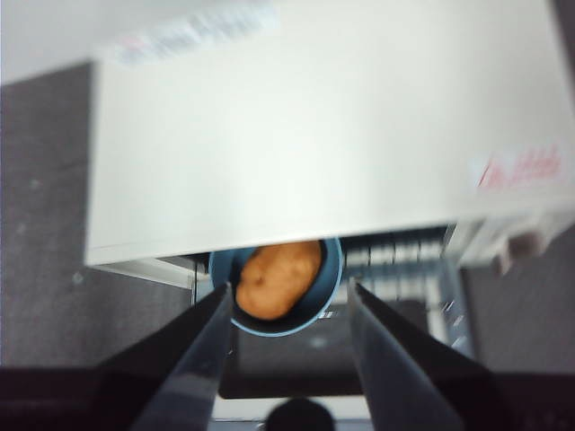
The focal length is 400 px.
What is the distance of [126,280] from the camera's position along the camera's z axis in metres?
0.535

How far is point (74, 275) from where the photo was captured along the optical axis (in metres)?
0.557

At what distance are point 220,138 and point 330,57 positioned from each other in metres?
0.106

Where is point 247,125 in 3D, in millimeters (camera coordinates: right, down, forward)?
(-37, -70, 317)

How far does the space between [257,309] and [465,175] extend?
0.197 m

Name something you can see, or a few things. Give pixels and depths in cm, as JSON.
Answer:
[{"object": "potato", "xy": [278, 278], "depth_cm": 34.3}]

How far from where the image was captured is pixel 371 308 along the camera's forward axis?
11.0 cm

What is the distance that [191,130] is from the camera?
1.079 ft

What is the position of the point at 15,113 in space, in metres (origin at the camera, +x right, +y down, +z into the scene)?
(-0.460, -0.166, 0.669)

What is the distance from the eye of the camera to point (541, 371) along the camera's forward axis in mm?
396

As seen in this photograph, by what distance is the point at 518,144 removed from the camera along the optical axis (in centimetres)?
26.0

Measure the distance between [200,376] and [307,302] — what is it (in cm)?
26.5

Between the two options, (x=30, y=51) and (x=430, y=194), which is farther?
(x=30, y=51)

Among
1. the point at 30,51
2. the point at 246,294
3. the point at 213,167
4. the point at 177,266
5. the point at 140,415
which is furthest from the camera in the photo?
the point at 30,51

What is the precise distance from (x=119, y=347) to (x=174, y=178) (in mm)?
300

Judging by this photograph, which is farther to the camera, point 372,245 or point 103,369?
point 372,245

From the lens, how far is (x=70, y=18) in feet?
1.884

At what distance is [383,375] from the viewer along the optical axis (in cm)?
10.0
